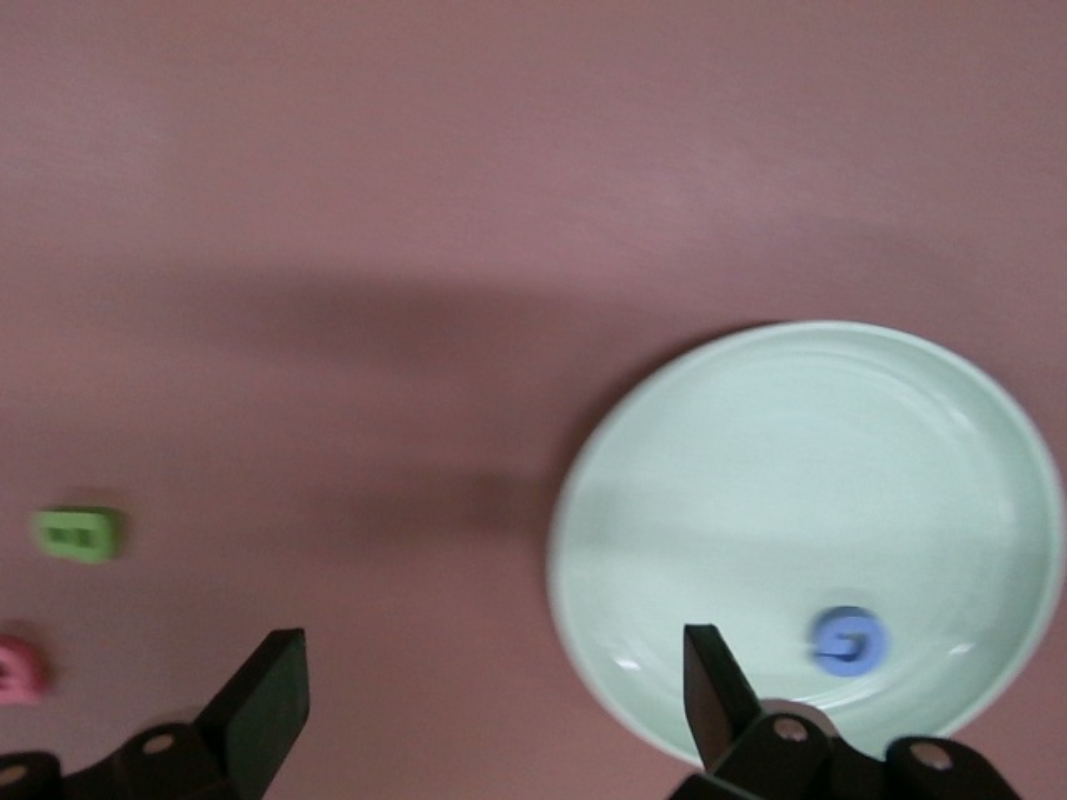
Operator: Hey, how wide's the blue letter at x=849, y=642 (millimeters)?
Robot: The width across the blue letter at x=849, y=642 works out to 34 mm.
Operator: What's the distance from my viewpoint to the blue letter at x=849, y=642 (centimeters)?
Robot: Along the camera's viewing axis, the blue letter at x=849, y=642 is 27.5 cm out.
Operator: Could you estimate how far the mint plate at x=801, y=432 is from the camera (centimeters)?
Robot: Looking through the camera, the mint plate at x=801, y=432 is about 26.4 cm away.
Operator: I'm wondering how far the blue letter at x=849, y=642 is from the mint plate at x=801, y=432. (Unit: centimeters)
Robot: distance from the mint plate at x=801, y=432 to the blue letter at x=849, y=642 is roughly 9.5 cm
